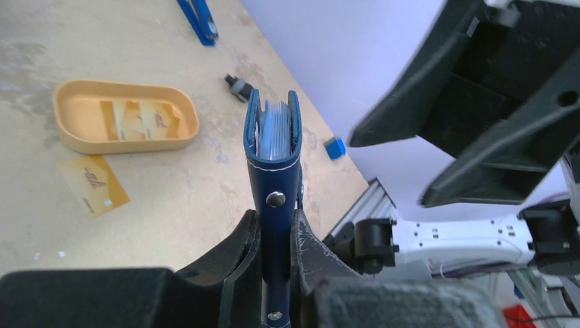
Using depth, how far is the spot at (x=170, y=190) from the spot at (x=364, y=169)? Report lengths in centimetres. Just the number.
53.8

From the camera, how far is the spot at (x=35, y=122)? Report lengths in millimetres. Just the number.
384

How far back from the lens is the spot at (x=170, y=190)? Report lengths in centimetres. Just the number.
45.7

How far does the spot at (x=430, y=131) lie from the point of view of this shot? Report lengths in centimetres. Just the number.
21.7

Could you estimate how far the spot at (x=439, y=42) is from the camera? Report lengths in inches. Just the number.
7.2

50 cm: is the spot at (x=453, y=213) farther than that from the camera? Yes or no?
yes

